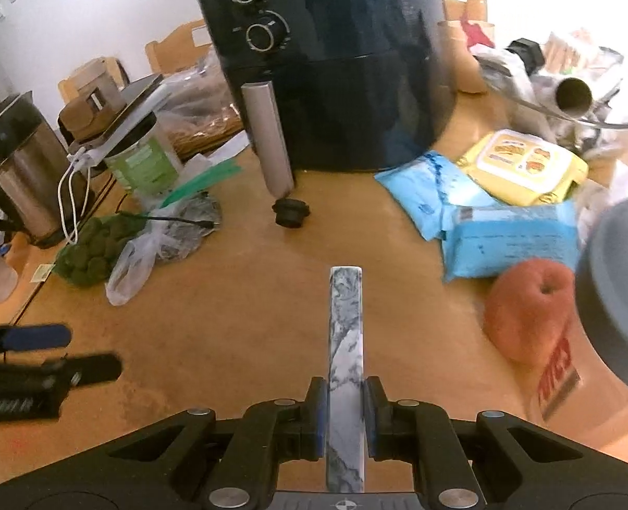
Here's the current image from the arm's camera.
I need to know which is nearer the camera, the surface at (569,222) or the surface at (149,256). surface at (569,222)
what's the gap in depth from the surface at (231,468) to the surface at (150,343)
Report lengths in centimeters. Just the number. 30.9
What's farther from the viewpoint: the surface at (489,73) or the surface at (455,23)? surface at (455,23)
The surface at (518,50) is how far from the camera? Report lengths in centimeters. Just the number. 37.0
how far between the surface at (231,468) and the surface at (455,23)
Report lengths in centimeters. Just the number. 58.3
